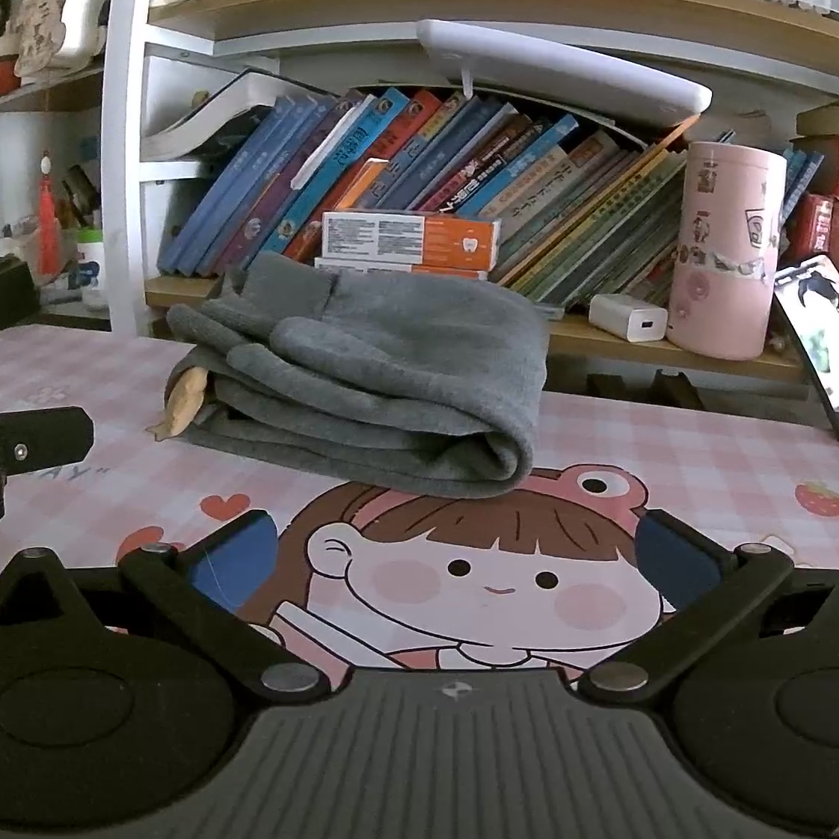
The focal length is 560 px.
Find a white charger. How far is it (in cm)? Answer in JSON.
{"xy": [625, 318], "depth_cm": 40.7}
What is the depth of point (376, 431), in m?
0.27
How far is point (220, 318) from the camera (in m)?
0.28
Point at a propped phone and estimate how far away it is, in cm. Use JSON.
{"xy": [838, 348], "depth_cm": 36.8}
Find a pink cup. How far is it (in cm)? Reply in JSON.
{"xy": [727, 251], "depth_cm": 36.0}
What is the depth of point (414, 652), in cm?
17.7
